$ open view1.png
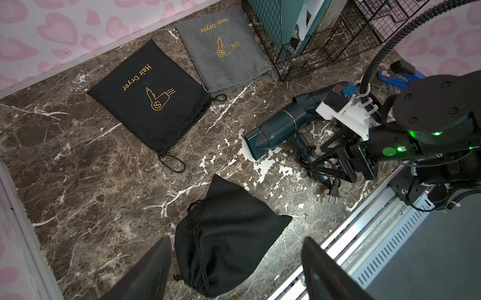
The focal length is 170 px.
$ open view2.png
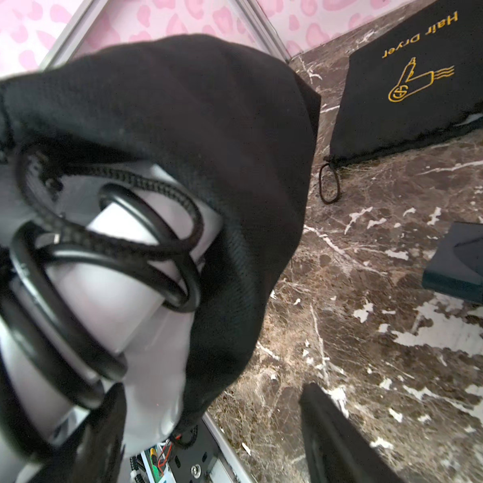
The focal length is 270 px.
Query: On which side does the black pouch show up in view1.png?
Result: left
